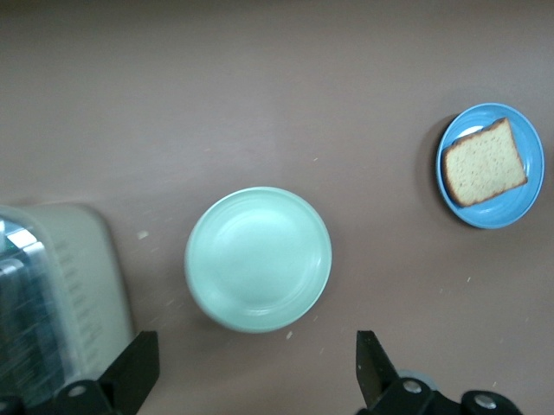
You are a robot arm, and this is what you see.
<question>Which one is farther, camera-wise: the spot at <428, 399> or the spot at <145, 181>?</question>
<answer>The spot at <145, 181> lies farther out.</answer>
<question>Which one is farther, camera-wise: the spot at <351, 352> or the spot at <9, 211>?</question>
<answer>The spot at <351, 352> lies farther out.</answer>
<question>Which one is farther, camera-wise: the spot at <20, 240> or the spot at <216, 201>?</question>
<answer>The spot at <216, 201> lies farther out.</answer>
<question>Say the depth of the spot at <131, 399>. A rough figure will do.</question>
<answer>It's roughly 12 cm from the lens.</answer>
